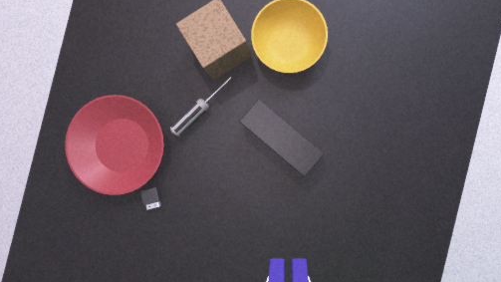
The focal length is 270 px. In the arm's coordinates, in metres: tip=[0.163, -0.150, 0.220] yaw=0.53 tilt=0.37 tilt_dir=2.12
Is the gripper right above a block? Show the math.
Block: at (281, 138)
Where the gripper would land: (288, 192)
Gap right in the image ≈ -0.009 m
Gap up in the image ≈ 0.087 m
Image right, in the arm's axes = (cos(yaw), sin(yaw)) = (cos(0.53), sin(0.53)) = (0.863, 0.506)
Image up, in the arm's axes = (-sin(yaw), cos(yaw)) = (-0.506, 0.863)
Move = gap right × image right + gap up × image up = -0.009 × (0.863, 0.506) + 0.087 × (-0.506, 0.863) = (-0.052, 0.071) m
New position = tip + move = (0.163, -0.150) + (-0.052, 0.071) = (0.111, -0.079) m
Length of the move = √((-0.052)² + 0.071²) = 0.088 m
Lined up (within 0.02 m)? 0.088 ≥ 0.02, so no
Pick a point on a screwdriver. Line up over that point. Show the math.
Screwdriver: at (192, 114)
Where the gripper would land: (288, 192)
Gap right in the image ≈ -0.148 m
Gap up in the image ≈ 0.126 m
Image right, in the arm's axes = (cos(yaw), sin(yaw)) = (cos(0.53), sin(0.53)) = (0.863, 0.506)
Image up, in the arm's axes = (-sin(yaw), cos(yaw)) = (-0.506, 0.863)
Move = gap right × image right + gap up × image up = -0.148 × (0.863, 0.506) + 0.126 × (-0.506, 0.863) = (-0.191, 0.034) m
New position = tip + move = (0.163, -0.150) + (-0.191, 0.034) = (-0.028, -0.116) m
Length of the move = √((-0.191)² + 0.034²) = 0.194 m
Lined up before the move (within 0.02 m)? 0.194 ≥ 0.02, so no
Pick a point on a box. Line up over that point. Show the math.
Box: at (214, 39)
Where the gripper would land: (288, 192)
Gap right in the image ≈ -0.104 m
Gap up in the image ≈ 0.227 m
Image right, in the arm's axes = (cos(yaw), sin(yaw)) = (cos(0.53), sin(0.53)) = (0.863, 0.506)
Image up, in the arm's axes = (-sin(yaw), cos(yaw)) = (-0.506, 0.863)
Move = gap right × image right + gap up × image up = -0.104 × (0.863, 0.506) + 0.227 × (-0.506, 0.863) = (-0.205, 0.143) m
New position = tip + move = (0.163, -0.150) + (-0.205, 0.143) = (-0.042, -0.007) m
Length of the move = √((-0.205)² + 0.143²) = 0.250 m
Lined up before the move (within 0.02 m)? 0.250 ≥ 0.02, so no
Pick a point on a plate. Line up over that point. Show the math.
Plate: at (114, 144)
Where the gripper would land: (288, 192)
Gap right in the image ≈ -0.285 m
Gap up in the image ≈ 0.080 m
Image right, in the arm's axes = (cos(yaw), sin(yaw)) = (cos(0.53), sin(0.53)) = (0.863, 0.506)
Image up, in the arm's axes = (-sin(yaw), cos(yaw)) = (-0.506, 0.863)
Move = gap right × image right + gap up × image up = -0.285 × (0.863, 0.506) + 0.080 × (-0.506, 0.863) = (-0.286, -0.075) m
New position = tip + move = (0.163, -0.150) + (-0.286, -0.075) = (-0.123, -0.225) m
Length of the move = √((-0.286)² + (-0.075)²) = 0.296 m
Lined up before the move (within 0.02 m)? 0.296 ≥ 0.02, so no
